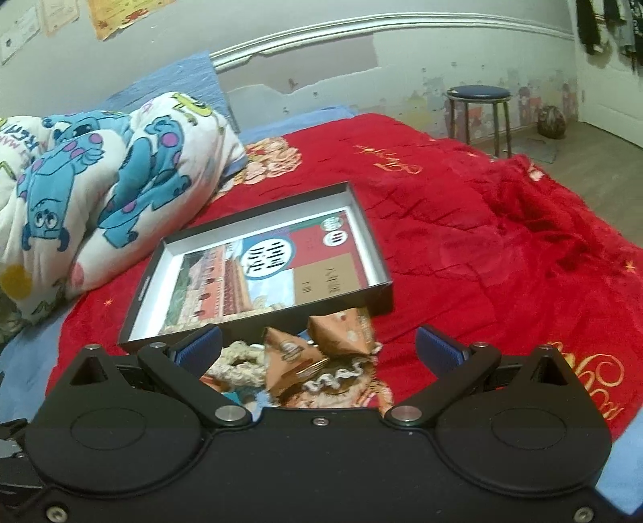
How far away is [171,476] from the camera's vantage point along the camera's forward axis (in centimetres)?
3.5

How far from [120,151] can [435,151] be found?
65.1 centimetres

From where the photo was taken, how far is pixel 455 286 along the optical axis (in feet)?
0.919

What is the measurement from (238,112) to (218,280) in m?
1.016

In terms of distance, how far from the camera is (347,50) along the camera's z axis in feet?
3.669

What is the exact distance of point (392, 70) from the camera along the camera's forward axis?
1.219 m

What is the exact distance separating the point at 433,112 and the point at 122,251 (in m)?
1.527

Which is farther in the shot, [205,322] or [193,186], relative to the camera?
[193,186]

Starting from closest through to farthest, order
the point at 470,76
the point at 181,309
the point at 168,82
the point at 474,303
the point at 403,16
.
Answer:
the point at 474,303 → the point at 181,309 → the point at 168,82 → the point at 403,16 → the point at 470,76

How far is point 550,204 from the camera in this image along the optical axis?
0.902 ft

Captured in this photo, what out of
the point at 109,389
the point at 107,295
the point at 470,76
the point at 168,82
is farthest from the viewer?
the point at 470,76

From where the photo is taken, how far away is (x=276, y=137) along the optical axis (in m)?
0.830

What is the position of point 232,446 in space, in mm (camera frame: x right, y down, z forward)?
(-16, 36, 46)

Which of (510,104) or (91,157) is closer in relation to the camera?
(91,157)

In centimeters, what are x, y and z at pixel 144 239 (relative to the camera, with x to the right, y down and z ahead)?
(-32.2, -2.5, 48.5)

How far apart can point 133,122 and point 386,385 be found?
738 mm

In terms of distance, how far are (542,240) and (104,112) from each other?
0.942 m

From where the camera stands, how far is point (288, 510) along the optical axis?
32mm

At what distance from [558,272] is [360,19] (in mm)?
1352

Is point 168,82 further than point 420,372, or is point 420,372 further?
point 168,82

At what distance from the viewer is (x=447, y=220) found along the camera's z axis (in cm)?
35.4

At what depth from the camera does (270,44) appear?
1026mm

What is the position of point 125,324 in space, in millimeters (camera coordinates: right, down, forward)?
(-246, 90, 315)
